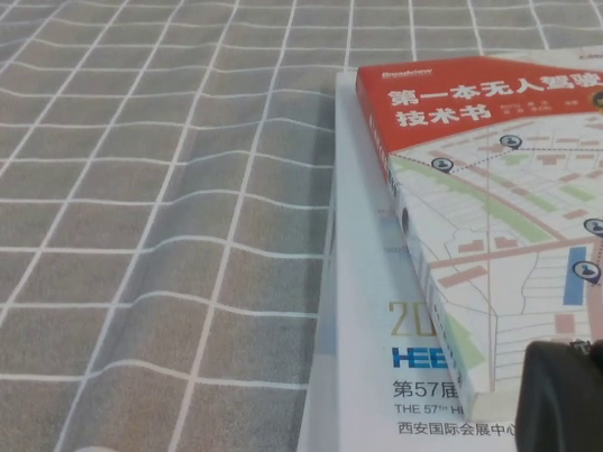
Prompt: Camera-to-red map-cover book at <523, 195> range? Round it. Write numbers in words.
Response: thirty centimetres

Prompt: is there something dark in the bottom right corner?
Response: yes, there is

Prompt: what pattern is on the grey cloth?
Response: it has a grid of pale lines forming checks.

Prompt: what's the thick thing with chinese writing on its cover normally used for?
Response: it's a book, so it's for reading and learning.

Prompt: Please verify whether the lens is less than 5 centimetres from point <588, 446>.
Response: no

